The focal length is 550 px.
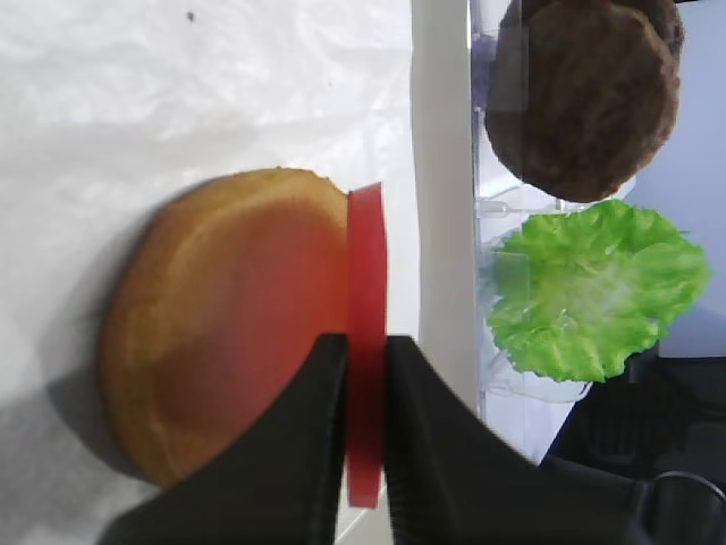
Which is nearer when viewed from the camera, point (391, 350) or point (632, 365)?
point (391, 350)

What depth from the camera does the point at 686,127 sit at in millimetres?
1763

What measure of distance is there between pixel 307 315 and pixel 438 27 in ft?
0.452

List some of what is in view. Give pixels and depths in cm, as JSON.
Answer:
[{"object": "red tomato slice", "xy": [365, 285], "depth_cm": 10.6}]

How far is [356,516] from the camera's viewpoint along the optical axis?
23.0cm

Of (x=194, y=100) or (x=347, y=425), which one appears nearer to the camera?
(x=347, y=425)

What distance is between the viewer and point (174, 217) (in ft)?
0.448

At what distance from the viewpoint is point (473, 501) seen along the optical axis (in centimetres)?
6.0

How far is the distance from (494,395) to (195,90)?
0.935 ft

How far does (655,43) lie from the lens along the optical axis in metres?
0.237

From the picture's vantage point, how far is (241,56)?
0.159 m

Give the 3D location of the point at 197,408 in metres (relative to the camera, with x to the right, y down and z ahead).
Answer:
(-0.041, 0.039, 0.136)

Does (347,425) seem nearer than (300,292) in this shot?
Yes

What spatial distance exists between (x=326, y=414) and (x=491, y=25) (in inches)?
10.24

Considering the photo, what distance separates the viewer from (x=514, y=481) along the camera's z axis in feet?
0.214

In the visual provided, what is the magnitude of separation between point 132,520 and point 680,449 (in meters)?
2.047

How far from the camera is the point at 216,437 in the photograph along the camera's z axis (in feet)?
0.464

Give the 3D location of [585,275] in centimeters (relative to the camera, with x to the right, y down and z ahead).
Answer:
(12.2, 1.6, 30.7)
